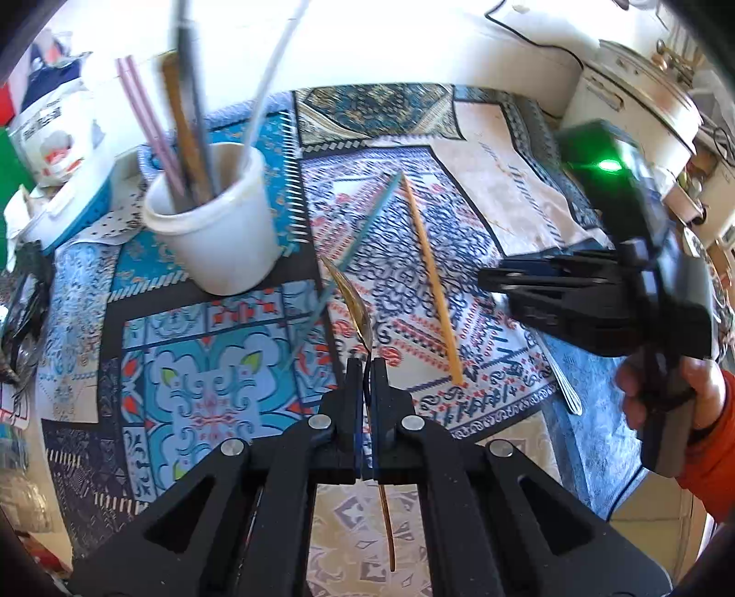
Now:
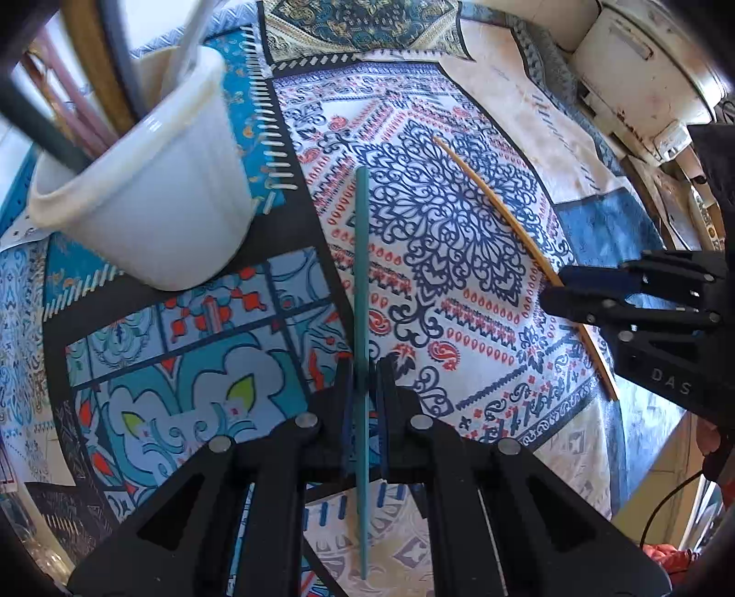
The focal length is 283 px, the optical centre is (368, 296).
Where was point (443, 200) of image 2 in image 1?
[407, 254]
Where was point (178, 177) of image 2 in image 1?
[237, 224]
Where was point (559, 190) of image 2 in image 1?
[515, 245]
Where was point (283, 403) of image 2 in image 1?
[277, 371]
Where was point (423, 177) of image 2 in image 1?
[395, 238]
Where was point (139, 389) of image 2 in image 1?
[180, 353]
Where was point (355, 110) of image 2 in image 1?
[355, 189]
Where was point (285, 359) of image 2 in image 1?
[284, 345]
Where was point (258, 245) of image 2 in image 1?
[278, 275]
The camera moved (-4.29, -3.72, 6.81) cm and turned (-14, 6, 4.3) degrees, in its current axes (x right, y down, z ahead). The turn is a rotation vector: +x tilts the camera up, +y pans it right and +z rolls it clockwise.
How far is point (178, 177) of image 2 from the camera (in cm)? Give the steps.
Match in image 1: (237, 224)
Lens distortion: too large to triangulate
Depth ≈ 6.9 cm
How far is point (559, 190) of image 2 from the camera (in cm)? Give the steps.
Match in image 1: (515, 245)
Lens distortion: too large to triangulate
Depth ≈ 18.7 cm
